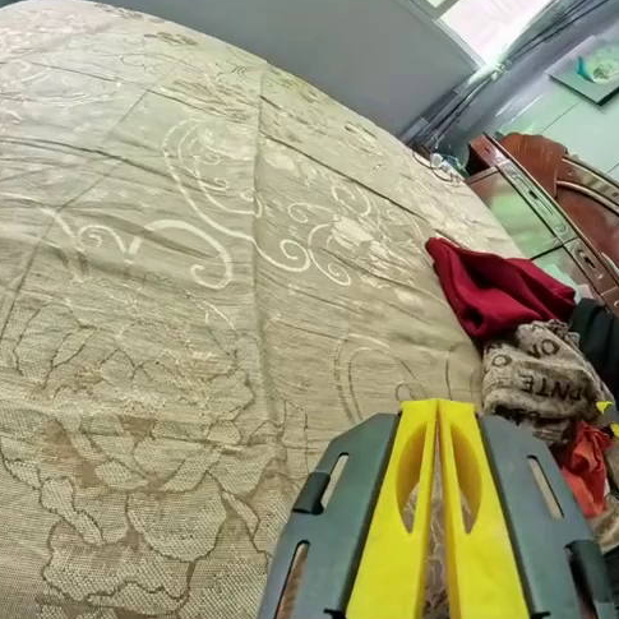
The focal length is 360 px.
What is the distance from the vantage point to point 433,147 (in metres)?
2.417

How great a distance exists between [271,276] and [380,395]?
0.207m

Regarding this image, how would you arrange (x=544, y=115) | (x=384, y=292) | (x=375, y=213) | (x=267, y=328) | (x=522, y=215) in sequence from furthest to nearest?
(x=544, y=115), (x=522, y=215), (x=375, y=213), (x=384, y=292), (x=267, y=328)

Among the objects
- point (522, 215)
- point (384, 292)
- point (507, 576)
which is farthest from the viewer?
point (522, 215)

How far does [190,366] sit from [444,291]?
2.002ft

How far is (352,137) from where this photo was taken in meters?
1.278

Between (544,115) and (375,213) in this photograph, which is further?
(544,115)

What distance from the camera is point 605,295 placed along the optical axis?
3.505 ft

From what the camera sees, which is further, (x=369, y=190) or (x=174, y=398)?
(x=369, y=190)

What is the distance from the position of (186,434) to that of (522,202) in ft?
6.007

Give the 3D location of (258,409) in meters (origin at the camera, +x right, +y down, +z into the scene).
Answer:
(-0.049, 0.088, 0.328)

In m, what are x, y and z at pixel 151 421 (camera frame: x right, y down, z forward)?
(-0.132, 0.080, 0.278)

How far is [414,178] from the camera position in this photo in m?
1.419

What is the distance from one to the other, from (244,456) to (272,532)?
2.68 inches

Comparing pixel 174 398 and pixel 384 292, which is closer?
pixel 174 398

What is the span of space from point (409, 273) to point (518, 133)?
2.004m

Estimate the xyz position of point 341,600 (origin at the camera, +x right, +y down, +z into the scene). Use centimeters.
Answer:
(0.2, 5.5, 5.4)

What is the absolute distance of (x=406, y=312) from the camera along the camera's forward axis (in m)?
0.615

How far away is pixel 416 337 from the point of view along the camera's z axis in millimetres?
571

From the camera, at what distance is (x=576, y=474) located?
502mm

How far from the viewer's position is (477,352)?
664 millimetres

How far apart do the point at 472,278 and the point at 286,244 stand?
49.1cm

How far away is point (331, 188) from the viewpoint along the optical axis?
810mm
